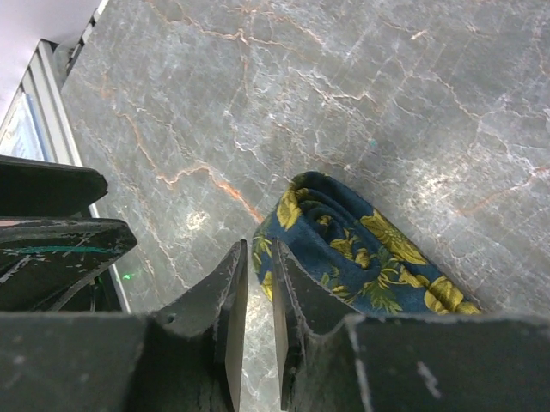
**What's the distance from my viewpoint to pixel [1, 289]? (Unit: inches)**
5 inches.

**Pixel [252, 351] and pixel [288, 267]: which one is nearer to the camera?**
Pixel [288, 267].

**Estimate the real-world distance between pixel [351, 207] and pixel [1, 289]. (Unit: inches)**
6 inches.

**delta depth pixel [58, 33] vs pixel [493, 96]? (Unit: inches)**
11 inches.

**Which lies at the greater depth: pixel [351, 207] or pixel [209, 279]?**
Pixel [351, 207].

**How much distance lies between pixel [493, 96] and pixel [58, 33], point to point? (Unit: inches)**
19 inches.

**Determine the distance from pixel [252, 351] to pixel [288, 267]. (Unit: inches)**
6 inches.

